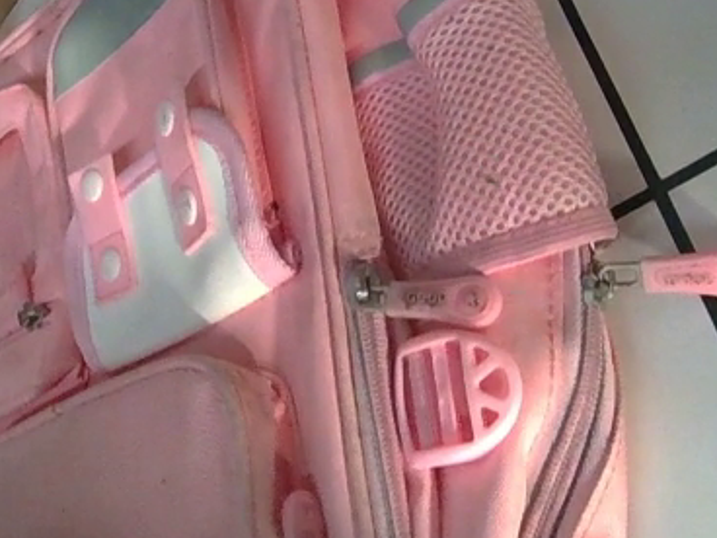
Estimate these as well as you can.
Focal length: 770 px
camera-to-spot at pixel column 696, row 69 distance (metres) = 0.210
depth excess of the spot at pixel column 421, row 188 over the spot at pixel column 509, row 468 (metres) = 0.032
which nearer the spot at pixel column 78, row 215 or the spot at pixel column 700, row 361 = spot at pixel column 700, row 361
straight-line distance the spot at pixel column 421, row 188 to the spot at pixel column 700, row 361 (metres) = 0.085
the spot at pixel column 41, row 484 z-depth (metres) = 0.294
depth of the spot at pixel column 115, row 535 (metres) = 0.259
